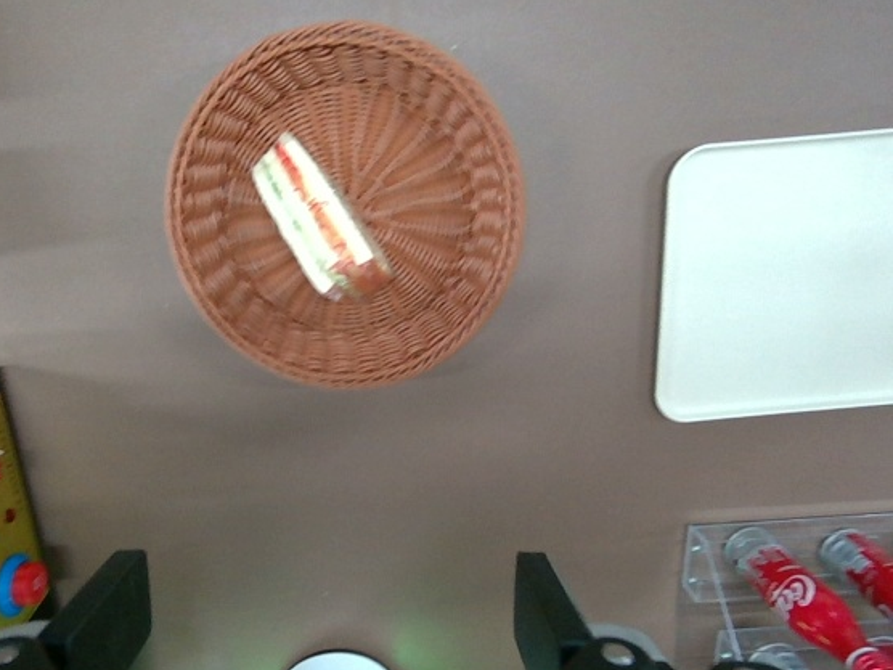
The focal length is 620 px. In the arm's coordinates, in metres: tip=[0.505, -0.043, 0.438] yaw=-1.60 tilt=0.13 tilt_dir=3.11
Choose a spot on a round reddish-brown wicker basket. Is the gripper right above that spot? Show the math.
Round reddish-brown wicker basket: at (429, 291)
Spot straight below the gripper: (367, 282)
Gap right in the picture: about 0.057 m
Gap up in the picture: about -0.006 m
Picture right, in the arm's axes = (cos(yaw), sin(yaw)) = (cos(-1.60), sin(-1.60)) = (-0.029, -1.000)
Picture up, in the arm's axes = (-sin(yaw), cos(yaw)) = (1.000, -0.029)
Move = gap right * picture right + gap up * picture up = 0.057 * (-0.029, -1.000) + (-0.006) * (1.000, -0.029) = (-0.008, -0.057) m
New position = tip + move = (0.505, -0.043) + (-0.008, -0.057) = (0.497, -0.100) m
Length of the move = sqrt((-0.008)^2 + (-0.057)^2) = 0.058 m
Lined up (within 0.02 m)? 0.058 >= 0.02, so no
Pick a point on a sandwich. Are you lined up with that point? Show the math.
Sandwich: at (318, 217)
Spot straight below the gripper: (367, 282)
Gap right in the picture: about -0.034 m
Gap up in the picture: about 0.067 m
Picture right, in the arm's axes = (cos(yaw), sin(yaw)) = (cos(-1.60), sin(-1.60)) = (-0.029, -1.000)
Picture up, in the arm's axes = (-sin(yaw), cos(yaw)) = (1.000, -0.029)
Move = gap right * picture right + gap up * picture up = -0.034 * (-0.029, -1.000) + 0.067 * (1.000, -0.029) = (0.068, 0.032) m
New position = tip + move = (0.505, -0.043) + (0.068, 0.032) = (0.573, -0.011) m
Length of the move = sqrt(0.068^2 + 0.032^2) = 0.075 m
Lined up (within 0.02 m)? 0.075 >= 0.02, so no
